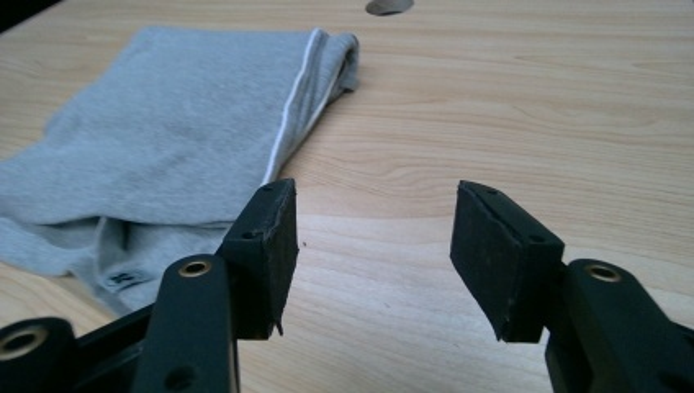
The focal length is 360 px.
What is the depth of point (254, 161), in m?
0.213
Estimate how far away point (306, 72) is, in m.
0.240
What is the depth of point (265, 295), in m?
0.073
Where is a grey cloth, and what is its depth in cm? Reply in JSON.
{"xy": [126, 192], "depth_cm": 20.4}
